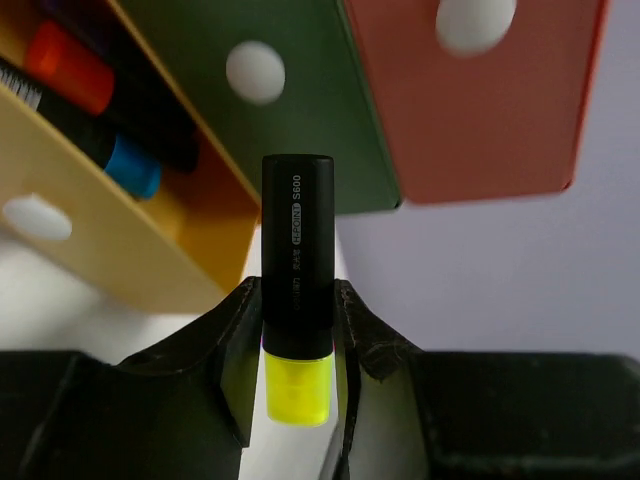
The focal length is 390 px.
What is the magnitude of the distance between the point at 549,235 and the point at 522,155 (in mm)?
416

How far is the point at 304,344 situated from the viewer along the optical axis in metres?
0.142

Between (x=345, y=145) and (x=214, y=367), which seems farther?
(x=345, y=145)

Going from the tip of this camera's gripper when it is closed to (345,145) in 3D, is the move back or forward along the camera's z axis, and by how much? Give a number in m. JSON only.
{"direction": "forward", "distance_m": 0.024}

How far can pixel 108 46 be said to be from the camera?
19.4 cm

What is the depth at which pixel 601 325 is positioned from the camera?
54.8 centimetres

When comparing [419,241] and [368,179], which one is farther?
[419,241]

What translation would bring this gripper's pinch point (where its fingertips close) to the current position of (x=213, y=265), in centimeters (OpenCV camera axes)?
(-5.0, -0.4, 7.2)

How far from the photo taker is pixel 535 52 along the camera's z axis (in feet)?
0.420

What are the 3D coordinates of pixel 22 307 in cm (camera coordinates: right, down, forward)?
(-12.5, 2.7, 16.7)

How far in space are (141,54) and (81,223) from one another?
0.114 meters

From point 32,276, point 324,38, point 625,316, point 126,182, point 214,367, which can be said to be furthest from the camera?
point 625,316

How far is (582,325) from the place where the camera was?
0.556m

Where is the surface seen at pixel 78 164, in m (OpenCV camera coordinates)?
(-0.073, -0.025, 0.121)

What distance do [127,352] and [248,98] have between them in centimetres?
15.4

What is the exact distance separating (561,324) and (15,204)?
0.647 m

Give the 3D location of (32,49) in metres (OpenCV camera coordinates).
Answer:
(-0.120, -0.083, 0.167)

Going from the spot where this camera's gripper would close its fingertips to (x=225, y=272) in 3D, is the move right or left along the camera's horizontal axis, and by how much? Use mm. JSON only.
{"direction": "left", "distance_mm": 43}

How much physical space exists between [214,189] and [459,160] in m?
0.152

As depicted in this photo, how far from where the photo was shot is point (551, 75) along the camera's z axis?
133 millimetres

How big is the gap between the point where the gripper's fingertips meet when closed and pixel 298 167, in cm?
4.6

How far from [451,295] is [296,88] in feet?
1.679

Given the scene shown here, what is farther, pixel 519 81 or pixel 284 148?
pixel 284 148

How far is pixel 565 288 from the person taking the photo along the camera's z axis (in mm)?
539

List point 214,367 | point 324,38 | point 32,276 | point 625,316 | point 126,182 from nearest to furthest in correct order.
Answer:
point 214,367 < point 324,38 < point 32,276 < point 126,182 < point 625,316

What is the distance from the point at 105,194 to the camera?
0.133 meters

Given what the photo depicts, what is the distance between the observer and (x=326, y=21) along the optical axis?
0.129 meters
